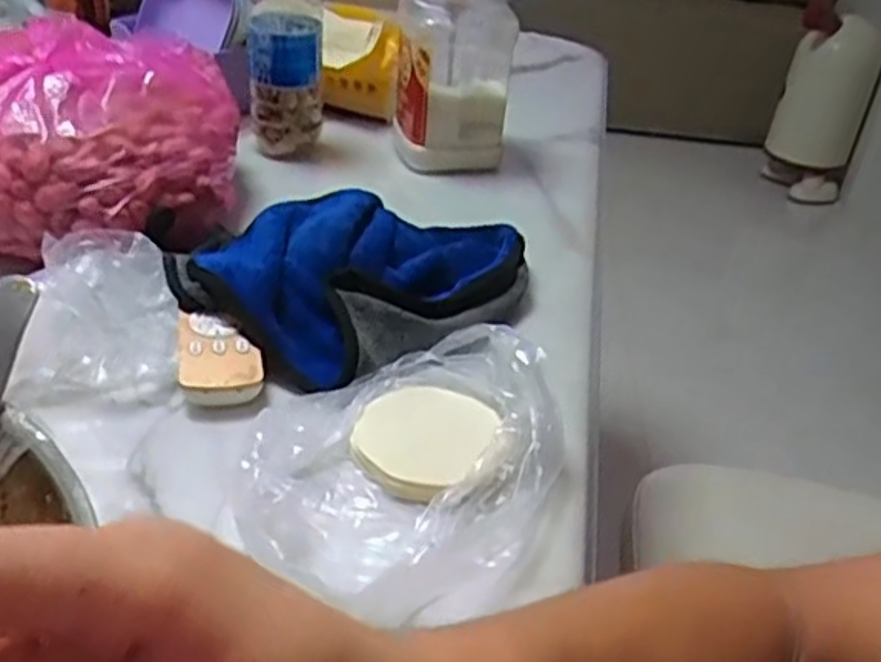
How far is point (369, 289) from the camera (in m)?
0.543
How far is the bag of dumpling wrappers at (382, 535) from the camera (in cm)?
42.3
